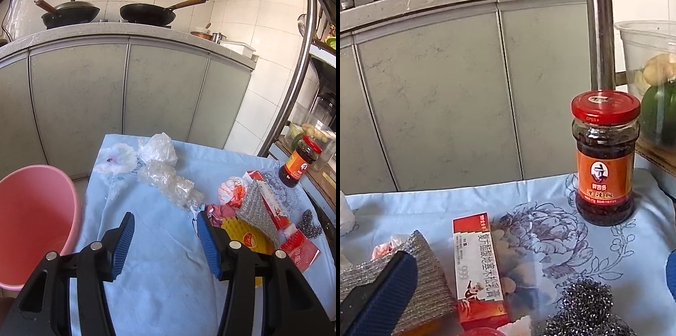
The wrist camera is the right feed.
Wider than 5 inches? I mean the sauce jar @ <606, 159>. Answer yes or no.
no
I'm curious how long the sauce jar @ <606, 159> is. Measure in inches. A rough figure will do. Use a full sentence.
The longest visible dimension of the sauce jar @ <606, 159> is 6 inches.
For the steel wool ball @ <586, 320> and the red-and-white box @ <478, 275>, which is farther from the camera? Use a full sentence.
Between the steel wool ball @ <586, 320> and the red-and-white box @ <478, 275>, the object deeper in the scene is the red-and-white box.
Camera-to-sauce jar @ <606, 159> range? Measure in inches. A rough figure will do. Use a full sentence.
The sauce jar @ <606, 159> appears at a camera distance of 11 inches.
